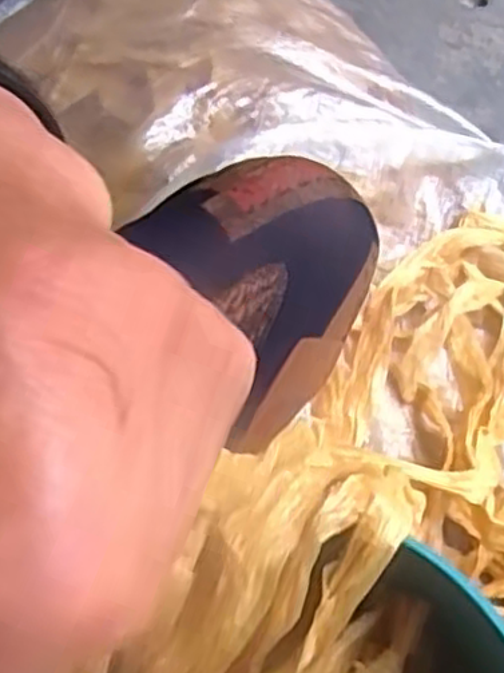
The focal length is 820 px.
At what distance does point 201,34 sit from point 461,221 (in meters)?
0.313

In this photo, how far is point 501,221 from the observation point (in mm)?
774

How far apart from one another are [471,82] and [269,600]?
2.284 feet

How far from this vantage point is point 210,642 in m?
0.439

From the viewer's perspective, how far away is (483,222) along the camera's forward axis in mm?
762

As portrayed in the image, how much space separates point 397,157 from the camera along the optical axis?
0.727 m

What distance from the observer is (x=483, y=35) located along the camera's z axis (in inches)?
38.21

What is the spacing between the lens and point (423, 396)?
0.692 m

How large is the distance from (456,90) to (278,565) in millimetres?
665

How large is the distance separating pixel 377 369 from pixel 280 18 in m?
0.391

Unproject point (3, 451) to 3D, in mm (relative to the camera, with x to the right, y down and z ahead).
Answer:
(-32, 14, 117)

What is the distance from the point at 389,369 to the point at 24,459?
0.605 meters

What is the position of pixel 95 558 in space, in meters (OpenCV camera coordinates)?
(-0.020, 0.028, 0.118)

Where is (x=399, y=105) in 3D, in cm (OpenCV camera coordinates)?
(14.9, -23.3, 79.3)

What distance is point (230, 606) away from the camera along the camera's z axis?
1.435ft

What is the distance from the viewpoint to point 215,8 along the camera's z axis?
0.788 metres

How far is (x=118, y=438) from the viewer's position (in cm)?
12.8
